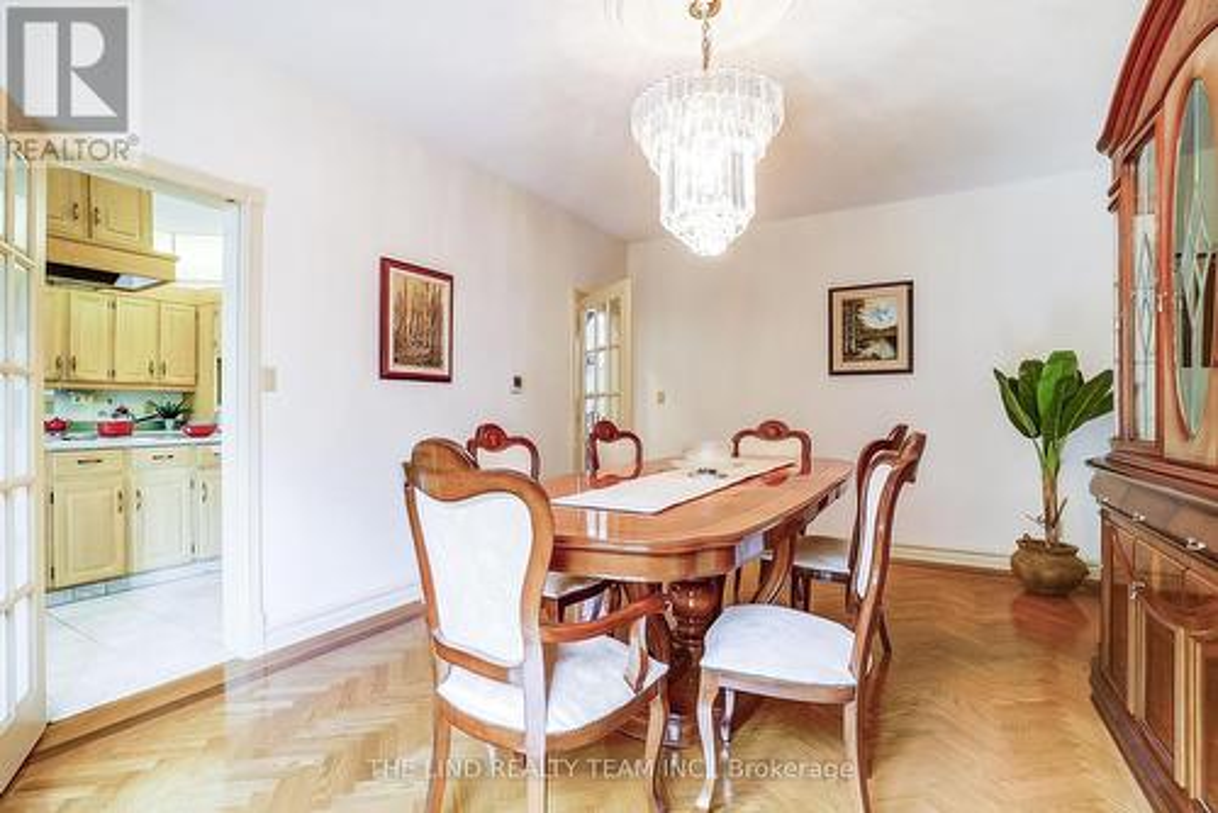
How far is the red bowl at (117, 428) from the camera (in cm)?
379.1
